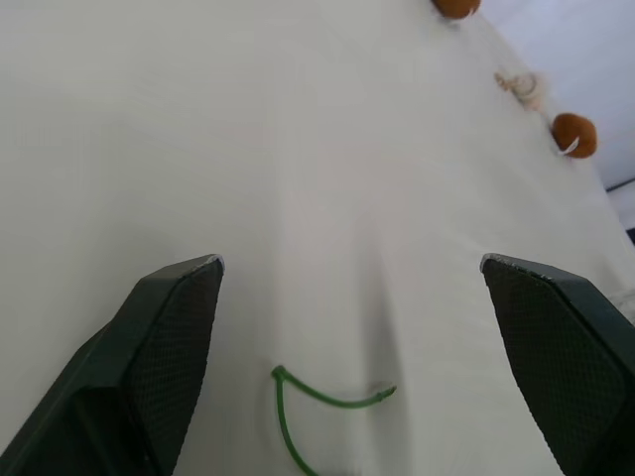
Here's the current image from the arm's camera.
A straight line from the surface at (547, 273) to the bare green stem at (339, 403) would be three inches long.
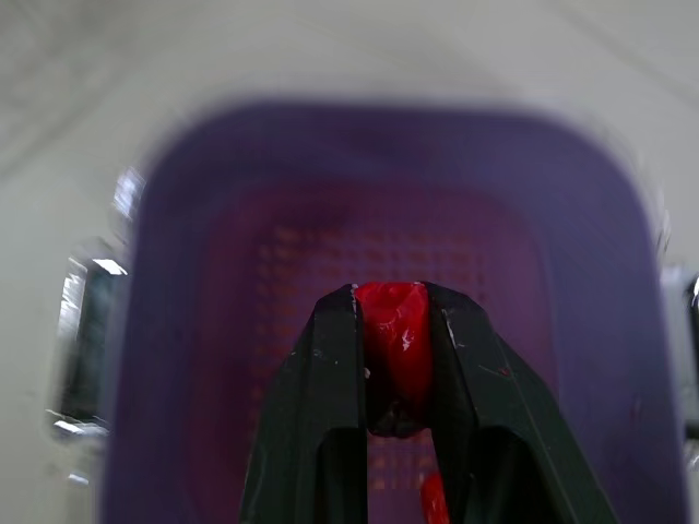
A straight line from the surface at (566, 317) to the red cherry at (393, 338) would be five inches long.
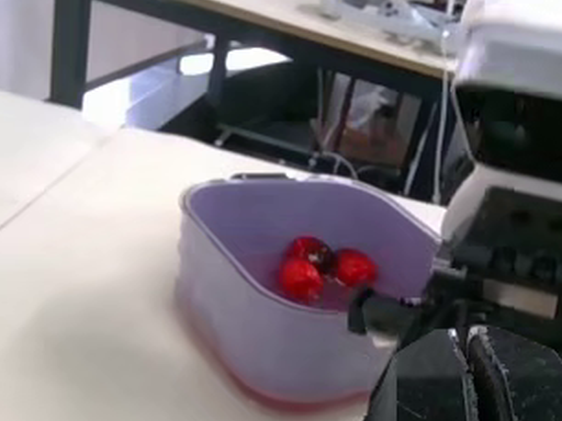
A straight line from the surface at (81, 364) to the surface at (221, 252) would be four inches long.
